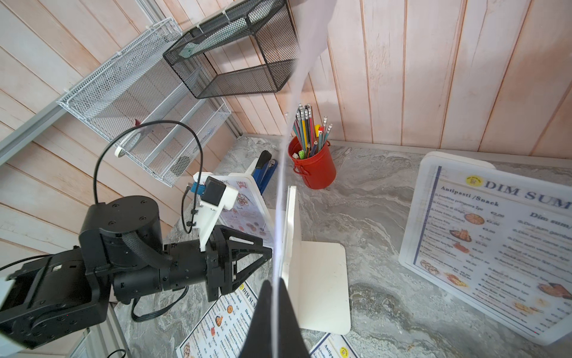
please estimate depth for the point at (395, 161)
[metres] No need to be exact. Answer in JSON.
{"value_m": 0.48}
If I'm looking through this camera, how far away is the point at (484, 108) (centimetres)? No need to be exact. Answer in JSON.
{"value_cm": 37}
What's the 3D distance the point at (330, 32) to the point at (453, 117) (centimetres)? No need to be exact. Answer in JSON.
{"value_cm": 30}
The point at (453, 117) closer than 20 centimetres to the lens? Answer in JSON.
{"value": false}
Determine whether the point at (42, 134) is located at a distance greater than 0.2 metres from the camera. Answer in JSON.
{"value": true}
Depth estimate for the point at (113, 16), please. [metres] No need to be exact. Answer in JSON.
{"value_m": 0.55}
